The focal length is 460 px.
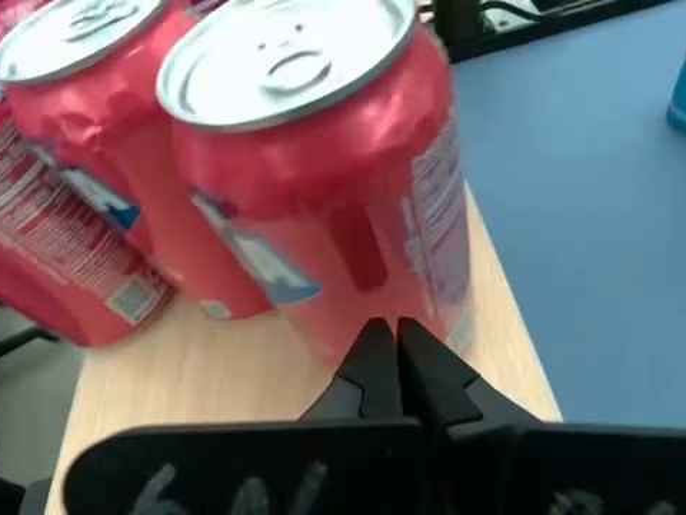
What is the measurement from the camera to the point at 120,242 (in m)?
0.185

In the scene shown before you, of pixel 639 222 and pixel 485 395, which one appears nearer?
pixel 485 395

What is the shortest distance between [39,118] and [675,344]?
34.5 cm

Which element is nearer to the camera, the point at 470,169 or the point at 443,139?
the point at 443,139

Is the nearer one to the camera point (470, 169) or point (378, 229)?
point (378, 229)

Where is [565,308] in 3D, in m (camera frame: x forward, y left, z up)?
(0.322, -0.156, -0.036)

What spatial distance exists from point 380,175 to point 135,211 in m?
0.093

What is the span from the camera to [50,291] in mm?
177

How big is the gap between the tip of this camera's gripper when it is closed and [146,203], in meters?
0.087

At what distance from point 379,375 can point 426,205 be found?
0.039 metres

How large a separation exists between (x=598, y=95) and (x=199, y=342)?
43.1 centimetres

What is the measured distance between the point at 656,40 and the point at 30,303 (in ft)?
1.877

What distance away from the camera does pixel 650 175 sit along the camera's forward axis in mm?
369

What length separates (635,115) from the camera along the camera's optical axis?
41.1cm

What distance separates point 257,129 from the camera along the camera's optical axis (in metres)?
0.082

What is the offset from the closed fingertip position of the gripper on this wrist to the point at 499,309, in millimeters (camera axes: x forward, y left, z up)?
(68, -48, -1)

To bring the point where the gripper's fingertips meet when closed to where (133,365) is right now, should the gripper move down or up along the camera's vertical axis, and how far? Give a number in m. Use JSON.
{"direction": "down", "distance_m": 0.028}

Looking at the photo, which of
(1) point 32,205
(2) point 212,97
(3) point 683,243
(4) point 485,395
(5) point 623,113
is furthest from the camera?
(5) point 623,113

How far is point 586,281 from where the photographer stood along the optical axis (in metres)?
0.330

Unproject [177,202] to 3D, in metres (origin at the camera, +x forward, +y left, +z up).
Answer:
(0.144, 0.051, 0.017)

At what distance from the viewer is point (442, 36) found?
0.524 m

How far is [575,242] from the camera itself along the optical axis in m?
0.351

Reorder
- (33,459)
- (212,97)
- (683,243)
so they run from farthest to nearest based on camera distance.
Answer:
(33,459)
(683,243)
(212,97)

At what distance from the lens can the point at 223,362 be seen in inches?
7.64

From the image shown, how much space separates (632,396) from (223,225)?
27.8 centimetres

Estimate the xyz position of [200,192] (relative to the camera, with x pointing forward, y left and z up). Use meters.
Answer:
(0.094, 0.029, 0.013)

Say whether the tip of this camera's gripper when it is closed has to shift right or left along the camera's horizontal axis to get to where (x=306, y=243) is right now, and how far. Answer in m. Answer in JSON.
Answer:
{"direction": "left", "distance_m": 0.020}
